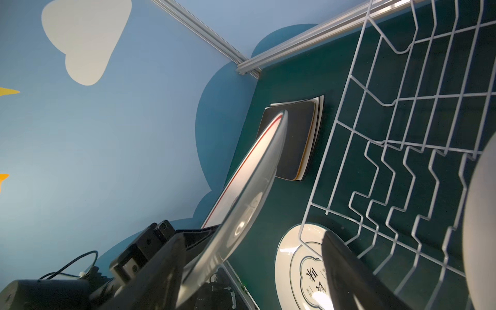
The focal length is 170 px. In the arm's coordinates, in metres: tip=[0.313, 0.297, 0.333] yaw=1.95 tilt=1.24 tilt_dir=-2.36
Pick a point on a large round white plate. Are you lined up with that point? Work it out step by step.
Large round white plate: pixel (300, 270)
Spot straight below the gripper: (403, 254)
Offset right in the picture ≈ -0.194 m
Offset up in the picture ≈ -0.020 m
Picture right, in the arm's axes = (cos(yaw), sin(yaw)) = (cos(1.95), sin(1.95)) = (-0.370, 0.929)
Picture up, in the arm's axes = (-sin(yaw), cos(yaw)) = (-0.929, -0.370)
Move = offset right × picture right + offset up × picture up = -0.194 × (-0.370, 0.929) + (-0.020) × (-0.929, -0.370) = (0.090, -0.173) m
New position = tip + move = (0.313, 0.297) + (0.090, -0.173) = (0.403, 0.124) m
Distance to move = √(0.090² + (-0.173)²) = 0.195 m
Lined up (within 0.02 m)? 0.195 ≥ 0.02, so no
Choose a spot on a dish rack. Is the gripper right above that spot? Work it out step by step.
Dish rack: pixel (405, 145)
Spot straight below the gripper: (403, 254)
Offset right in the picture ≈ 0.068 m
Offset up in the picture ≈ 0.147 m
Picture right, in the arm's axes = (cos(yaw), sin(yaw)) = (cos(1.95), sin(1.95)) = (-0.370, 0.929)
Picture up, in the arm's axes = (-sin(yaw), cos(yaw)) = (-0.929, -0.370)
Move = offset right × picture right + offset up × picture up = 0.068 × (-0.370, 0.929) + 0.147 × (-0.929, -0.370) = (-0.162, 0.009) m
New position = tip + move = (0.313, 0.297) + (-0.162, 0.009) = (0.151, 0.306) m
Distance to move = √((-0.162)² + 0.009²) = 0.162 m
Lined up (within 0.02 m)? 0.162 ≥ 0.02, so no
